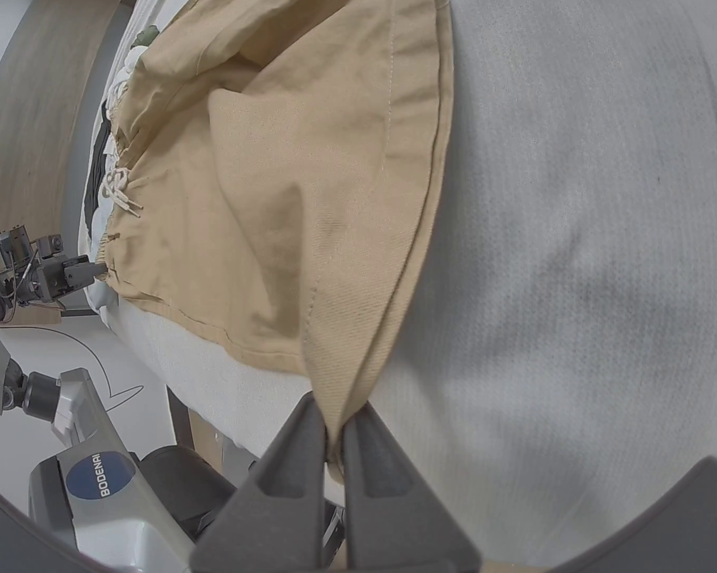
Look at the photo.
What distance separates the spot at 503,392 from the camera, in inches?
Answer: 3.9 inches
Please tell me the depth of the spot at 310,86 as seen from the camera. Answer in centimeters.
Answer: 12.1 centimeters
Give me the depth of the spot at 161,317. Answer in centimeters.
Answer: 26.1 centimeters
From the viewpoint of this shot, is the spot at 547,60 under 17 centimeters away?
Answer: yes
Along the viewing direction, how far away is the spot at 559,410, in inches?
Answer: 3.4 inches
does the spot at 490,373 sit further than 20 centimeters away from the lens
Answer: no
